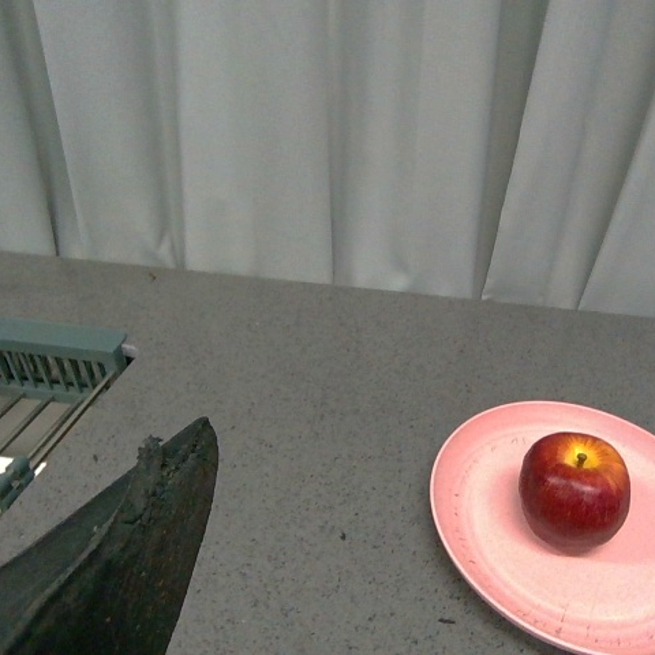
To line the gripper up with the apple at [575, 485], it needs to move 12 cm to the right.
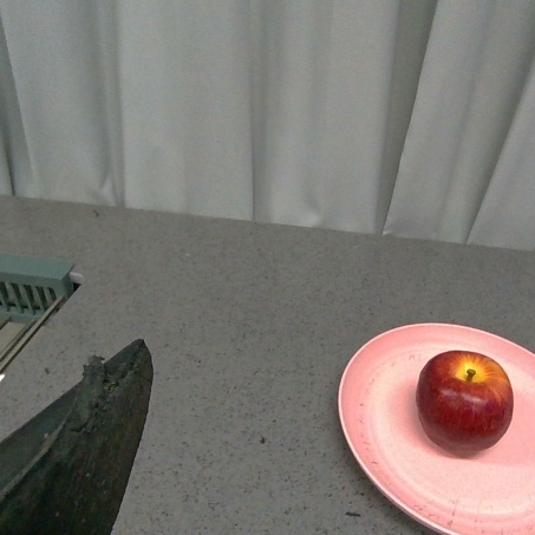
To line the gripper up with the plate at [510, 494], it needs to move 16 cm to the right.
